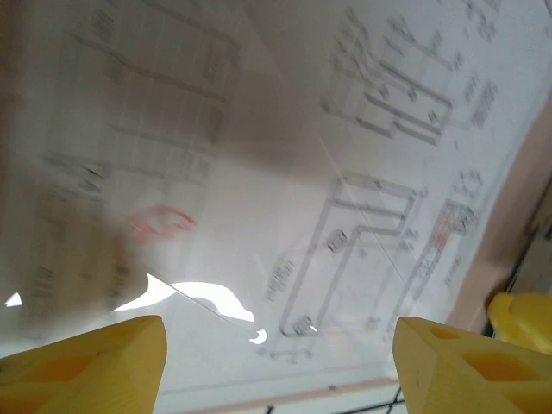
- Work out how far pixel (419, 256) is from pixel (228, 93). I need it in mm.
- Around 123 millimetres.
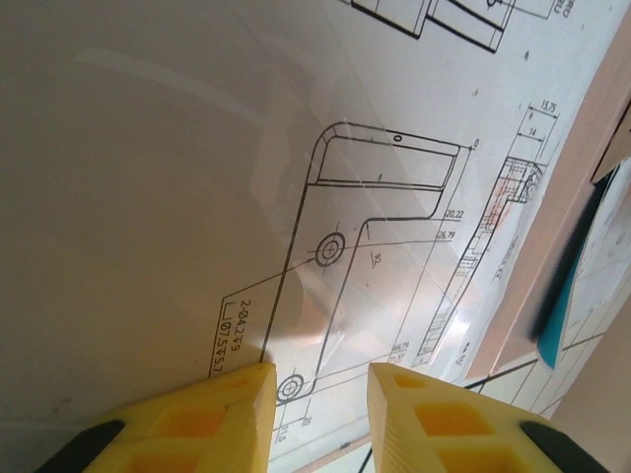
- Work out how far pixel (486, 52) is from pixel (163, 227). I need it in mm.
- Around 78 millimetres.
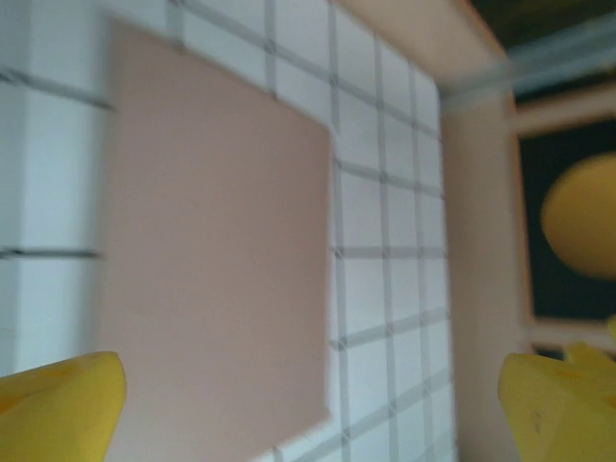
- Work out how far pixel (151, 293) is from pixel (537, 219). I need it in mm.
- Around 605 millimetres.
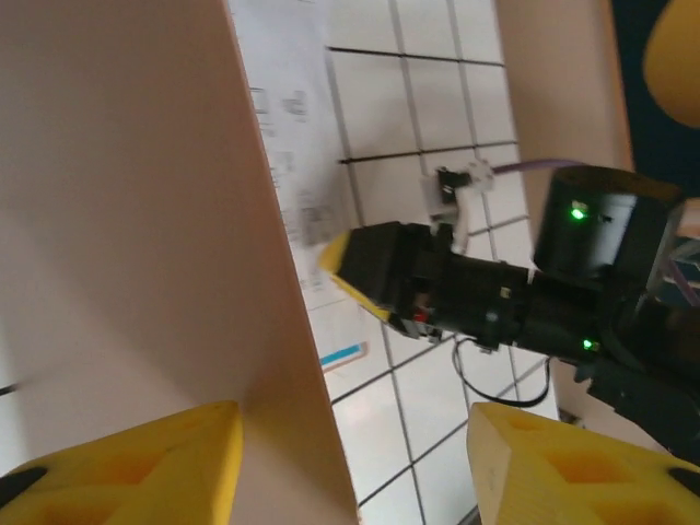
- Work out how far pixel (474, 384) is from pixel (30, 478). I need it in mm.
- Around 487 millimetres.
